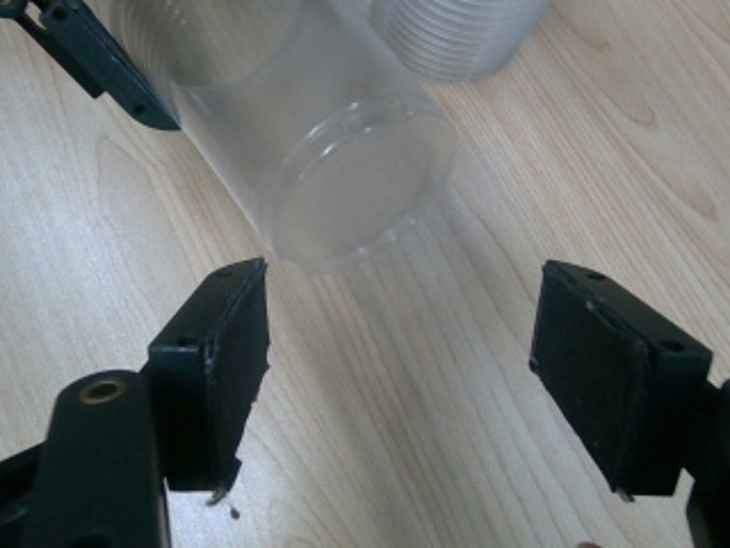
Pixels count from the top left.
Q: How far is point [589, 464] from me, looking through this camera (millimeters)?
A: approximately 198 mm
Q: How far away from the viewer does point [35, 33] sit (millimeters)?
A: approximately 118 mm
Q: Next, the distance between point [619, 387] and point [372, 384]. In millimeters, please.
A: approximately 127 mm
Q: In three-dimensional space, how far apart are point [589, 464] and point [582, 124] (millimeters)?
A: approximately 147 mm
Q: How much deeper does point [582, 124] sit in the image than point [379, 418] (millimeters)?
A: approximately 35 mm
Q: Depth of point [372, 384] from the viewer (millimeters)?
A: approximately 194 mm
